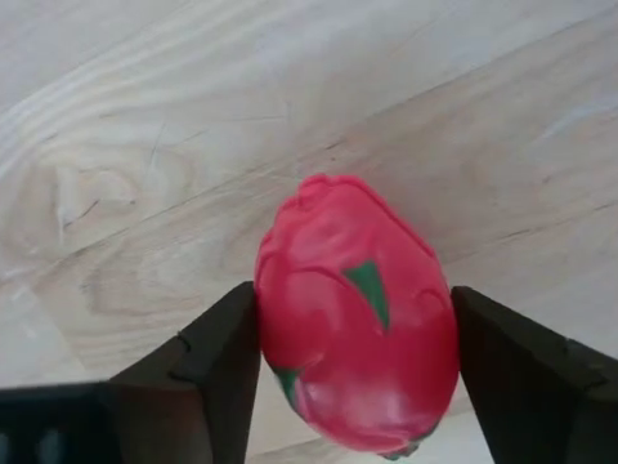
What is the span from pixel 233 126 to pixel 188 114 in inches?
0.53

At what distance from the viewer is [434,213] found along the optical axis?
0.380ft

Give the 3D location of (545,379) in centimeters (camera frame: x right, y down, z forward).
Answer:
(3.8, 2.4, 6.5)

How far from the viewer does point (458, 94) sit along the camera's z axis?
0.347 feet

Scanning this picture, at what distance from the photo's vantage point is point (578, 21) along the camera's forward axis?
96mm

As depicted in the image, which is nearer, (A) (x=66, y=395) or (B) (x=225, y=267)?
(A) (x=66, y=395)

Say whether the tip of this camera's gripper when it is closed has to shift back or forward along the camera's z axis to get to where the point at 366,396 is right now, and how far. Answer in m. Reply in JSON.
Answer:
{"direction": "back", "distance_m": 0.025}

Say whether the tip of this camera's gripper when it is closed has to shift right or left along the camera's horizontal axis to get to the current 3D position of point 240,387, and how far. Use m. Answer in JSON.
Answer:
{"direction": "left", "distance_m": 0.028}

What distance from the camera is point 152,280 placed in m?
0.14

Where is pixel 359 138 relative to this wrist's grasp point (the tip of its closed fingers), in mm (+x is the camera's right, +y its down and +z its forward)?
(-2, -46, 5)

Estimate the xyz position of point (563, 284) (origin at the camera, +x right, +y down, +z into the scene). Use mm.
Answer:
(73, 15, 115)

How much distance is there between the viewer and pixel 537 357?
0.218ft

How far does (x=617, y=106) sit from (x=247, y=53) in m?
0.10

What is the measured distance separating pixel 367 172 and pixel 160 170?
62 mm

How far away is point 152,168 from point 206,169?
0.02 metres

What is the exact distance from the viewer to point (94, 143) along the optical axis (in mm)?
128

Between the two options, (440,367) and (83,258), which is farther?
(83,258)

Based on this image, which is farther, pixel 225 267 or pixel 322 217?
pixel 225 267

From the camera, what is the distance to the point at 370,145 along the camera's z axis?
4.48 inches

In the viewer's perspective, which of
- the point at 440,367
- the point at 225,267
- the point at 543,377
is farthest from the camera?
the point at 225,267

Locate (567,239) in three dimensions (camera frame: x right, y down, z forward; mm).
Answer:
(72, 2, 111)

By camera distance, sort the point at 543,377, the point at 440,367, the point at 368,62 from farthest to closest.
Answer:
the point at 368,62
the point at 440,367
the point at 543,377

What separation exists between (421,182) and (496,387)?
56 millimetres

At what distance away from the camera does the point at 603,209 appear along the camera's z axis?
10.8 centimetres

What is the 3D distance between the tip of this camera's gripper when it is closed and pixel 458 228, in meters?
0.04

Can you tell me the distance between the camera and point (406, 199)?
11.6 centimetres

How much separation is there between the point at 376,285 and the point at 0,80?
0.13 m
